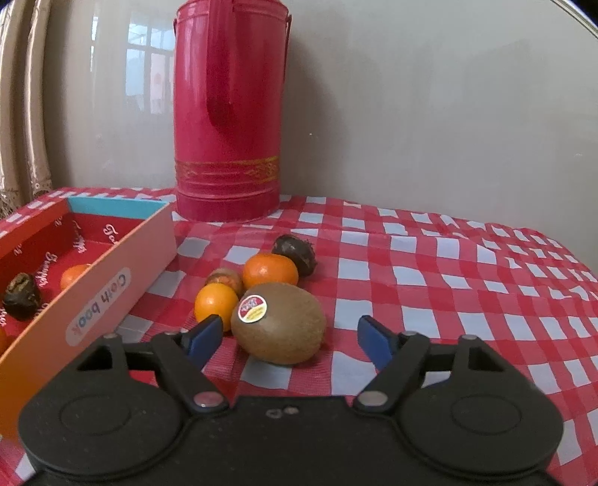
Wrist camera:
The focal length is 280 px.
<question>From this photo, how wide is the kiwi located at (x=289, y=333)? Give it in inches.</question>
<answer>2.1</answer>
<question>Which is nearest the camera out of the small orange fruit located at (x=264, y=267) and the kiwi located at (x=289, y=333)?</question>
<answer>kiwi</answer>
